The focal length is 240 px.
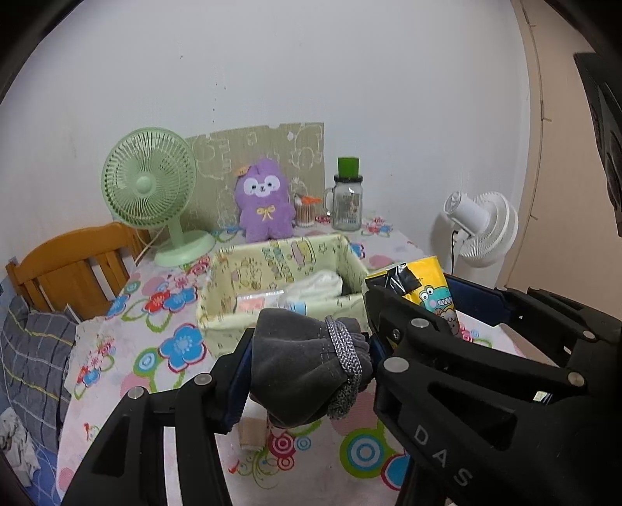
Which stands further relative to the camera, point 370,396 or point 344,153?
point 344,153

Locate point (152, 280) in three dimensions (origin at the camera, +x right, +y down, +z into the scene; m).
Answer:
(-0.366, 0.017, 0.455)

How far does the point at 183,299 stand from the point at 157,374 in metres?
0.17

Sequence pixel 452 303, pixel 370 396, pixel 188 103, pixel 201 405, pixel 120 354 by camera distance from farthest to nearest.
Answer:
pixel 188 103 > pixel 120 354 > pixel 370 396 > pixel 452 303 > pixel 201 405

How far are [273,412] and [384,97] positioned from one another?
792 mm

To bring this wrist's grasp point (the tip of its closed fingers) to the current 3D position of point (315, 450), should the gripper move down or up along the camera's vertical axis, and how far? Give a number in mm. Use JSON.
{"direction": "down", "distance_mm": 143}

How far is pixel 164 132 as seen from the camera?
328mm

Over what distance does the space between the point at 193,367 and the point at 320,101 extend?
2.243 feet

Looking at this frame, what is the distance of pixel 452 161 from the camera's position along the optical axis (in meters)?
0.72

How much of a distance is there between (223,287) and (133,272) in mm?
376

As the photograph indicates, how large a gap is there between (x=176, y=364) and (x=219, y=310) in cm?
11.1

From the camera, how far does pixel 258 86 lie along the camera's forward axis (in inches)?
18.99

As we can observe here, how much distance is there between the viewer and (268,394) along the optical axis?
8.9cm

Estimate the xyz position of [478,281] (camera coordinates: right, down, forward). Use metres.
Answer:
(0.943, 0.050, 1.127)

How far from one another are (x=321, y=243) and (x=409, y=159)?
559mm

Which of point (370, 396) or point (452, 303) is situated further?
point (370, 396)

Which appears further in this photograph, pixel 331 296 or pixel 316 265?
pixel 316 265

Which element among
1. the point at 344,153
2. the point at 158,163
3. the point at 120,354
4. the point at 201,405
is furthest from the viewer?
the point at 344,153

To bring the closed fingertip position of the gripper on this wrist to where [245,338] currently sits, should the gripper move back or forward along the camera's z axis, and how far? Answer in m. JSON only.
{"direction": "back", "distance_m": 0.027}

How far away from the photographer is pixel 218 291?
295 millimetres

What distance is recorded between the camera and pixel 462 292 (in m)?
0.12

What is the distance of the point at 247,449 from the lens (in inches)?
7.49

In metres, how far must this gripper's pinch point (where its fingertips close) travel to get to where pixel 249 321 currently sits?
0.11

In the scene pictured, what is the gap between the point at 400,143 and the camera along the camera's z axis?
653 mm

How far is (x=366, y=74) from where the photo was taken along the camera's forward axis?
512mm

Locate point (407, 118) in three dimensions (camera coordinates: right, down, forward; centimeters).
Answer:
(30.2, -49.4, 61.1)

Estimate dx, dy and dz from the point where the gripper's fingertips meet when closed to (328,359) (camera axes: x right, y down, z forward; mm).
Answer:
(7, 2, -36)
